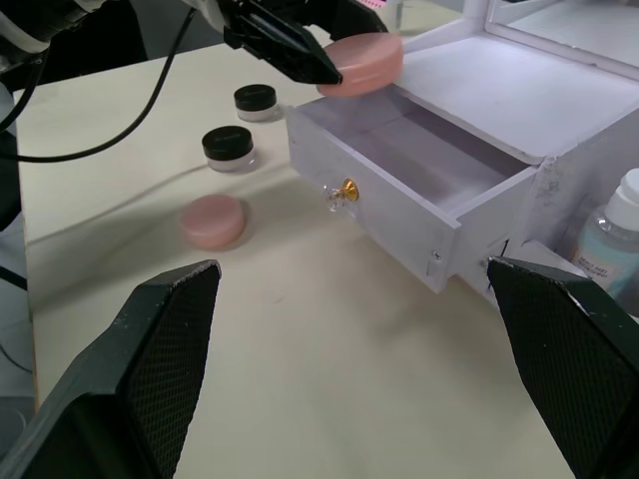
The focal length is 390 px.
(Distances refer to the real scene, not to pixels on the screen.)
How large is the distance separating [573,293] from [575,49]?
0.291 m

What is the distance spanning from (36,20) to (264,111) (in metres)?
0.261

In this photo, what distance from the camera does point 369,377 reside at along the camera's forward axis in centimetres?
25.1

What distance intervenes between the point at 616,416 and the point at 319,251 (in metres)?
0.278

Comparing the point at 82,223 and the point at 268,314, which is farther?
the point at 82,223

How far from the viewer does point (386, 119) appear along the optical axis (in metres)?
0.311

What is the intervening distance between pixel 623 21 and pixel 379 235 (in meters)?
0.280

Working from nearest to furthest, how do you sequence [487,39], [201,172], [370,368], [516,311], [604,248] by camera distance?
1. [516,311]
2. [604,248]
3. [370,368]
4. [487,39]
5. [201,172]

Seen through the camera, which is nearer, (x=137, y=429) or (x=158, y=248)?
(x=137, y=429)

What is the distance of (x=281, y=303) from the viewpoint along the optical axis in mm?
296

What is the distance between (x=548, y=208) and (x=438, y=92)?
102 millimetres

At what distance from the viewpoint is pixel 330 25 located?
265mm

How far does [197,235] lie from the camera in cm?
33.5

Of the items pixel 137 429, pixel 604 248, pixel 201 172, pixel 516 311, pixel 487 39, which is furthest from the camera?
pixel 201 172

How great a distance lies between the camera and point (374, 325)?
10.96 inches

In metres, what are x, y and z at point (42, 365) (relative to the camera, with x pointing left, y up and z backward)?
(0.189, -0.089, -0.267)

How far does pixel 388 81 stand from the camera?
234mm

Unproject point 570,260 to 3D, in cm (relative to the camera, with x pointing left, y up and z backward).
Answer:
(-15.1, -1.5, -23.5)

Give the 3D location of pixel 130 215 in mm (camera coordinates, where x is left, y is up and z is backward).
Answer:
(180, 19, -374)

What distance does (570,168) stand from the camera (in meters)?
0.214

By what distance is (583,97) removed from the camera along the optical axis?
245 mm

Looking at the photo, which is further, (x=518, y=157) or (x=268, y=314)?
(x=268, y=314)

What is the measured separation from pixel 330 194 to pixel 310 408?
0.131 metres
